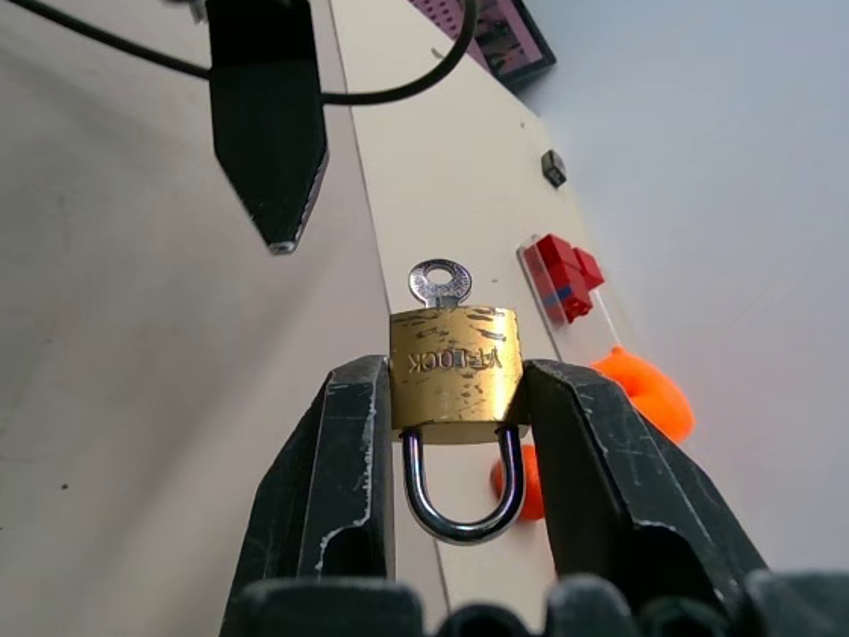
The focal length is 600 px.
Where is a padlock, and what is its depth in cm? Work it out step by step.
Location: (455, 355)
Edges: (454, 262), (458, 543)
Apparent span = √((458 − 454)² + (543 − 262)²) = 281 px
Actual span ≈ 5.4 cm
Distance from the camera = focal length × actual span ÷ apparent span = 600 × 5.4 ÷ 281 = 11.5 cm
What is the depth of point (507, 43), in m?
0.85
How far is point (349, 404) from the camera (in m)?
0.08
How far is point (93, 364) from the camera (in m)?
0.20
